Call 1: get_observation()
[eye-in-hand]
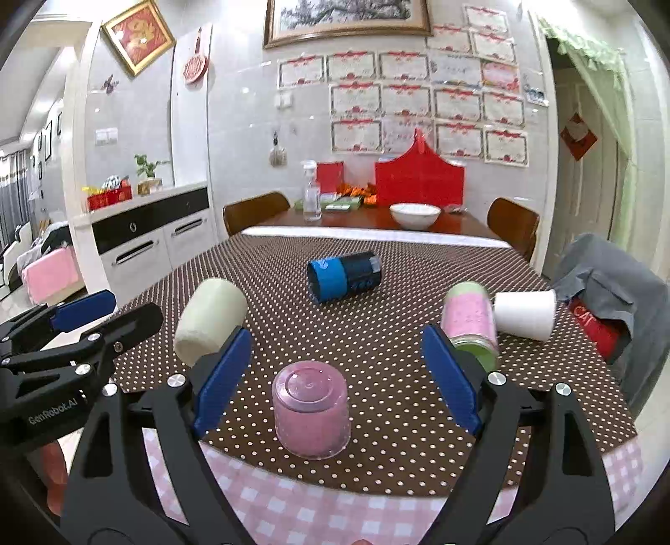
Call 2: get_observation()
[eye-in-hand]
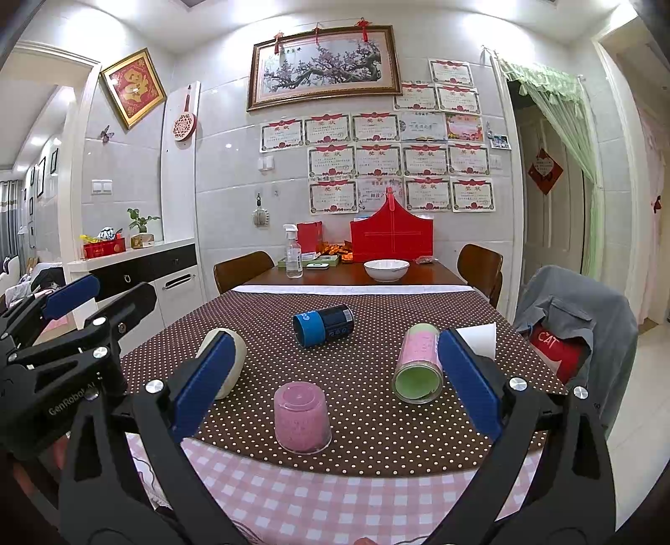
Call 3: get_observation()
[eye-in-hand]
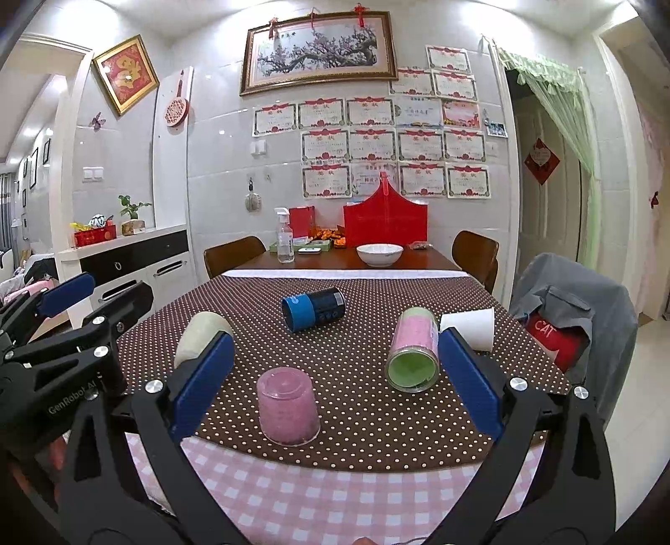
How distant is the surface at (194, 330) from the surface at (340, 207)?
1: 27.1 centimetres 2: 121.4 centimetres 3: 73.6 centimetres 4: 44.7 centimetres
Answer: 2: 121.4 centimetres
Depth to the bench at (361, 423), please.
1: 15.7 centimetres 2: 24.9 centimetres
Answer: 2: 24.9 centimetres
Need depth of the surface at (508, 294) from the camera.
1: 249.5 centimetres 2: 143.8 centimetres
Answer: 2: 143.8 centimetres
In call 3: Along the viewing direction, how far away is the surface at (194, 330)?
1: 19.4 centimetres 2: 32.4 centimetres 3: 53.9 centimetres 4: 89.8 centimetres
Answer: 2: 32.4 centimetres
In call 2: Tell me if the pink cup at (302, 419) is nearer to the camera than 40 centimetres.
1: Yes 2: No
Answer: 1: Yes
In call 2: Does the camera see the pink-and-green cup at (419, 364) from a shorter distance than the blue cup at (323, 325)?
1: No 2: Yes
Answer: 2: Yes
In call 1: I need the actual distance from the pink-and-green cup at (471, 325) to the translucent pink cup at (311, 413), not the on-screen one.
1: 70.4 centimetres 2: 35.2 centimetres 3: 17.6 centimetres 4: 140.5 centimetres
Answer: 3: 17.6 centimetres
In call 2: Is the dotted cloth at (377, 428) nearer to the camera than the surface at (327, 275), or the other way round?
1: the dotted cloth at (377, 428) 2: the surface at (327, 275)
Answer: 1: the dotted cloth at (377, 428)
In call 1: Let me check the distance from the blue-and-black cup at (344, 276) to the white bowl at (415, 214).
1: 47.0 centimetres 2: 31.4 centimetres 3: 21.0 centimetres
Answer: 1: 47.0 centimetres
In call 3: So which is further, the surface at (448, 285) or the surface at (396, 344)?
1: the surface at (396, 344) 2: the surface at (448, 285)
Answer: 2: the surface at (448, 285)
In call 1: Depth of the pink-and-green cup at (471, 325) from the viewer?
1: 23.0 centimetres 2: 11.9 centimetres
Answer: 1: 23.0 centimetres
